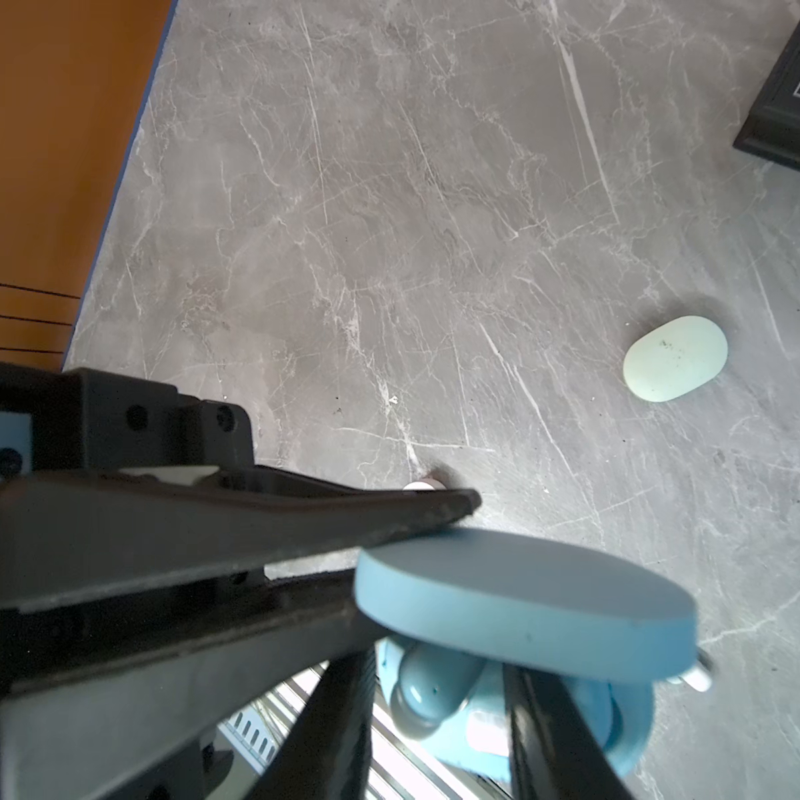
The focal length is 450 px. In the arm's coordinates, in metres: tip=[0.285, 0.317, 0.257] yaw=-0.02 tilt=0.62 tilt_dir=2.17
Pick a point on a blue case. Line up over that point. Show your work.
Blue case: at (627, 727)
Spot straight below the gripper: (434, 641)
Error right in the picture ~ 0.037 m
Error up in the picture ~ -0.013 m
Picture right, in the arm's axes = (cos(yaw), sin(yaw)) = (cos(-0.02), sin(-0.02)) = (1.000, -0.020)
Picture up, in the arm's axes = (-sin(yaw), cos(yaw)) = (0.020, 1.000)
Move = error right * picture right + error up * picture up = 0.037 * (1.000, -0.020) + (-0.013) * (0.020, 1.000) = (0.037, -0.014) m
Goal = tip + move = (0.285, 0.317) + (0.037, -0.014) = (0.322, 0.303) m
Length of the move = sqrt(0.037**2 + (-0.014)**2) = 0.040 m
Lined up to begin with (within 0.02 m)? 0.040 >= 0.02, so no
